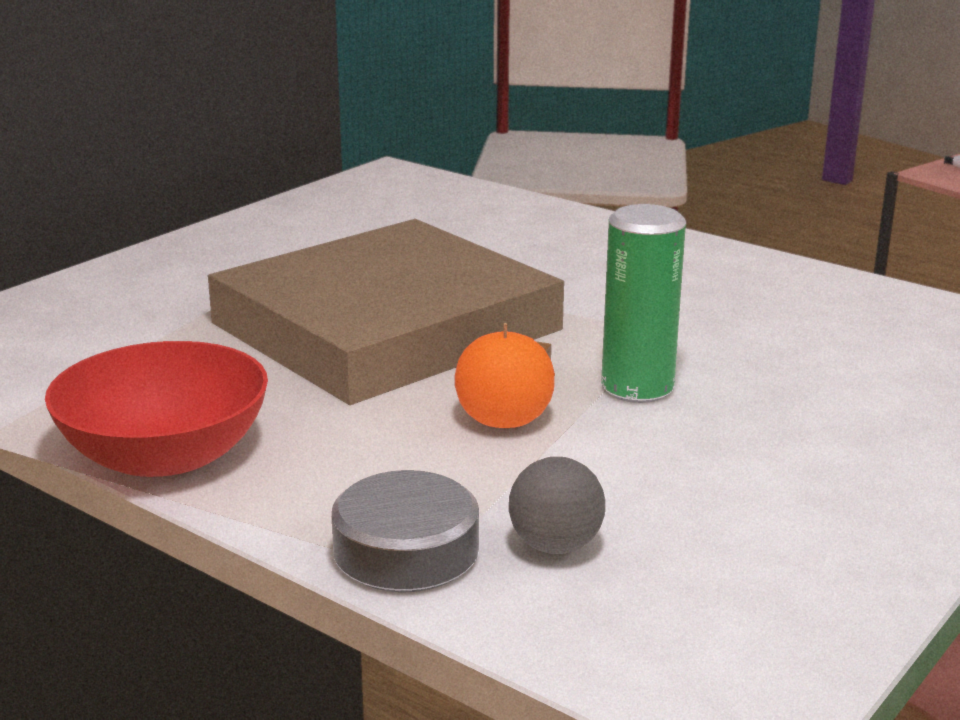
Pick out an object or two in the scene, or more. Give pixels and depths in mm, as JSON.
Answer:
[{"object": "bowl", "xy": [158, 405], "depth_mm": 962}, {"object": "can", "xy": [405, 530], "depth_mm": 776}]

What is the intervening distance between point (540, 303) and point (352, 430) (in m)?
0.21

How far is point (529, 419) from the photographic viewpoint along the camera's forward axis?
3.095 feet

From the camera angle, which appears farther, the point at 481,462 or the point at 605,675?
the point at 481,462

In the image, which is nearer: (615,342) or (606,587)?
(606,587)

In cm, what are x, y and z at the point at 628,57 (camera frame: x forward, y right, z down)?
(304.1, 32.4, -66.1)

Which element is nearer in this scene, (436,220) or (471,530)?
(471,530)

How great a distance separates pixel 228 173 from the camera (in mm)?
1464

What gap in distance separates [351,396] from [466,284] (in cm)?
15.2

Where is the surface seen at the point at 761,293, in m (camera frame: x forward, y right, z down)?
(1.184, 0.239, -0.057)

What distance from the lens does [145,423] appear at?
3.127ft

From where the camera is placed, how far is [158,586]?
1.54 metres

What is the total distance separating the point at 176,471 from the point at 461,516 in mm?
203

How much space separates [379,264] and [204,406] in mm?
224

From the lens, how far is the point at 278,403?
3.258ft

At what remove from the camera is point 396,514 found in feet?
2.60

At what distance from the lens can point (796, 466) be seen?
914 mm

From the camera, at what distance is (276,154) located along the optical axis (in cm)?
151.3
